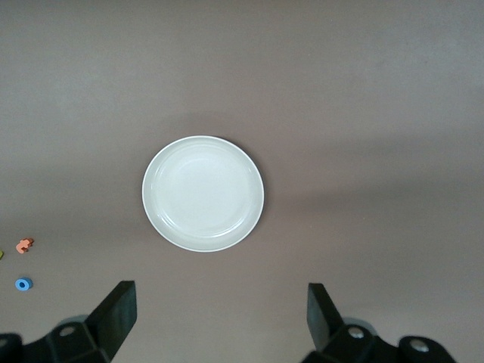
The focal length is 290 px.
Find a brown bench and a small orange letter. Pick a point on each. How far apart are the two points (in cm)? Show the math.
Brown bench: pixel (378, 114), depth ≈ 46.5 cm
Small orange letter: pixel (25, 243), depth ≈ 52.0 cm
Gap across the image ≈ 64.6 cm
Depth gap = 52.0 - 46.5 = 5.5 cm
Total distance = √(gap across the image² + depth gap²) = √(64.6² + 5.5²) = 64.8 cm
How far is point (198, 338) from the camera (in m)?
0.577
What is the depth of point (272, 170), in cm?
49.0
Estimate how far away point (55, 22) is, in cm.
43.7
